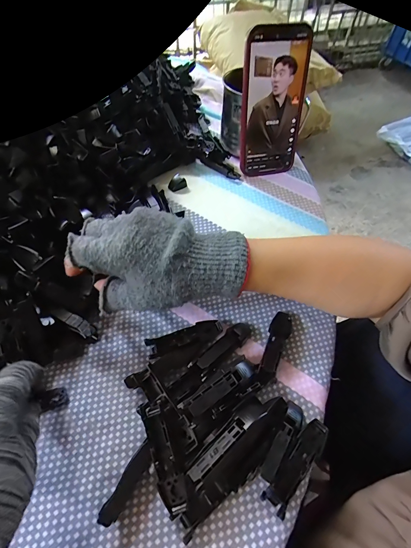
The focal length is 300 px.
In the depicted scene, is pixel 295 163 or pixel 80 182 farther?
pixel 295 163

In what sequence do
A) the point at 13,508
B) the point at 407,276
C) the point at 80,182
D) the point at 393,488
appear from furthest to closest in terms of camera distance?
1. the point at 80,182
2. the point at 407,276
3. the point at 393,488
4. the point at 13,508

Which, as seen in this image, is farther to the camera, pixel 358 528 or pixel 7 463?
pixel 358 528

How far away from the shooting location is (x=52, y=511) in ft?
0.662

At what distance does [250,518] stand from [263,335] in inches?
5.33

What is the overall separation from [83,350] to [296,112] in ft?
1.216

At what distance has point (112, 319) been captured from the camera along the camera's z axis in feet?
0.938

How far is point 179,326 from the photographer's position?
0.931 ft

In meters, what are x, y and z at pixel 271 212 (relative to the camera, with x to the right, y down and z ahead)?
(0.083, -0.077, 0.374)

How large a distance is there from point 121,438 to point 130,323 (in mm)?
97

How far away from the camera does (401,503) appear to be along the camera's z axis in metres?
0.210

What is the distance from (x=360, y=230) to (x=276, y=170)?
1.281m

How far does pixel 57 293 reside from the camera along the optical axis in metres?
0.259

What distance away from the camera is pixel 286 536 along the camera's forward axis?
20.0cm

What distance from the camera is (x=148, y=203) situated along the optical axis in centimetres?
35.9

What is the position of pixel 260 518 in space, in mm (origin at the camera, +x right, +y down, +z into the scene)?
(37, 167, 204)

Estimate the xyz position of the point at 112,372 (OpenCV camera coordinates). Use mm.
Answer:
(-81, 86, 258)

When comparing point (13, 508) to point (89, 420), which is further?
point (89, 420)

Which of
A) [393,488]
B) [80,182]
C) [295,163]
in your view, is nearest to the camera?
[393,488]

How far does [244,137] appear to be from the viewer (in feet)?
1.267

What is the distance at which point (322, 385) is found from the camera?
0.842 feet

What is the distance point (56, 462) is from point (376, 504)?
0.796 feet
